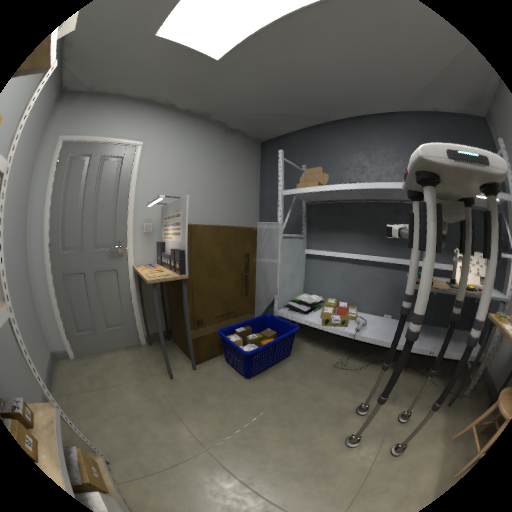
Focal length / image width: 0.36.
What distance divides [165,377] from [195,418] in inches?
19.13

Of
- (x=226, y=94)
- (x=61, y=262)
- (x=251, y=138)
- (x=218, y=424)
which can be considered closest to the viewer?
(x=218, y=424)

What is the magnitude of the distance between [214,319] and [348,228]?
159.3cm

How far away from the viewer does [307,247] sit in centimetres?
210.9

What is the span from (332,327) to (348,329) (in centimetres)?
14.3

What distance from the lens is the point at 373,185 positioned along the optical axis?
107.4 centimetres

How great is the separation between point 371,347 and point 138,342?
247.3cm

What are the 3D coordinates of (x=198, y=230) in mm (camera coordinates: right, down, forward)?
(-422, -187, 1287)

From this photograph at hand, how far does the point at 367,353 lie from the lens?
144.1 centimetres

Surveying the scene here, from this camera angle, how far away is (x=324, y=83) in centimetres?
106.0

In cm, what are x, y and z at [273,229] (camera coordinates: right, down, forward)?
(16.4, -24.8, 169.5)

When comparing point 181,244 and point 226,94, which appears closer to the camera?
point 181,244

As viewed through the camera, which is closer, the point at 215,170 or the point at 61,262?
the point at 61,262

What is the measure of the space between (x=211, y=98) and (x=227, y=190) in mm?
1149

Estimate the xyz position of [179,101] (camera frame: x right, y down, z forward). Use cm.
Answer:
(-82.3, -166.2, 134.4)

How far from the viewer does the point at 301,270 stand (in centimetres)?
204.0

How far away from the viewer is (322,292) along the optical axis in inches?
78.80

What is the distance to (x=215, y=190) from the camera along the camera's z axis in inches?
79.64

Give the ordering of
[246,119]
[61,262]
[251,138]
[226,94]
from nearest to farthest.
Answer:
[61,262] → [226,94] → [246,119] → [251,138]

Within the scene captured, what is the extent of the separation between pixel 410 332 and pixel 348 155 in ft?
6.16

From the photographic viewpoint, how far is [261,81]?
3.745ft

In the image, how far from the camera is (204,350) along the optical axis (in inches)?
55.25
